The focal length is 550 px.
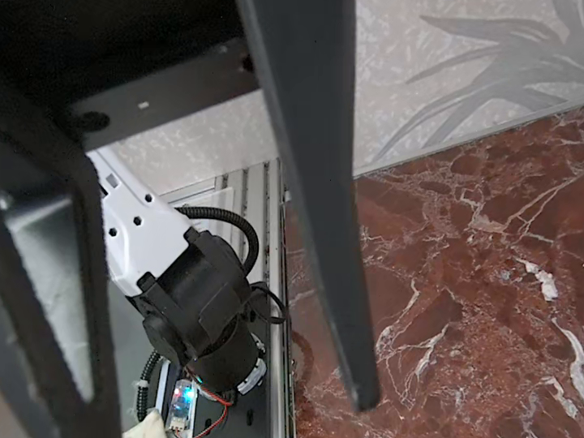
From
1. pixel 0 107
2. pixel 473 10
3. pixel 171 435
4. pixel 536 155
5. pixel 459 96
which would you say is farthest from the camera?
pixel 459 96

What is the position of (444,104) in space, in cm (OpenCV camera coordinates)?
(19.4, -13.1, 71.7)

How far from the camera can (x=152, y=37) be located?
121 mm

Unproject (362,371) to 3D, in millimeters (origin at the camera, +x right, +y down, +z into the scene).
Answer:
(10, 22, 79)

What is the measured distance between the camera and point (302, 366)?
0.49 meters

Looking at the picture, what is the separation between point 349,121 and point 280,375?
1.431ft

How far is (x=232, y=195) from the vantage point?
2.391ft

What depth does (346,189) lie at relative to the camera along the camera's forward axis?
7.7 centimetres

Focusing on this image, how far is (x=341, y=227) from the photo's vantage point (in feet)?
0.25

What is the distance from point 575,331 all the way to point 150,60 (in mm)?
418

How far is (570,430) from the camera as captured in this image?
14.69 inches

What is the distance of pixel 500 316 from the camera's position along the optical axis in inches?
18.13

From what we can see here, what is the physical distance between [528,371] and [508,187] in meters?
0.21

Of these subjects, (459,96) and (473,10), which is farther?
(459,96)

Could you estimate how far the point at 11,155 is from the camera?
4.02 inches

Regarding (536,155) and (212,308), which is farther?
(536,155)

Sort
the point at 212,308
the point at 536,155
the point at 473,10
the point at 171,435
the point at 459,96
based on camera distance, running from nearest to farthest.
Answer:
the point at 212,308, the point at 171,435, the point at 536,155, the point at 473,10, the point at 459,96

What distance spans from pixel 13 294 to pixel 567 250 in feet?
1.64

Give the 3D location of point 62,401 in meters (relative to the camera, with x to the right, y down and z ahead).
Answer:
(-0.035, 0.026, 0.081)

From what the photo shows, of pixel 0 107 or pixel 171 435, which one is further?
pixel 171 435

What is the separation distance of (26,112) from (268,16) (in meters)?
0.06

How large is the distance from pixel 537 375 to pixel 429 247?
6.63 inches

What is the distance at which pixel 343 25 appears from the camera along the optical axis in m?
0.08
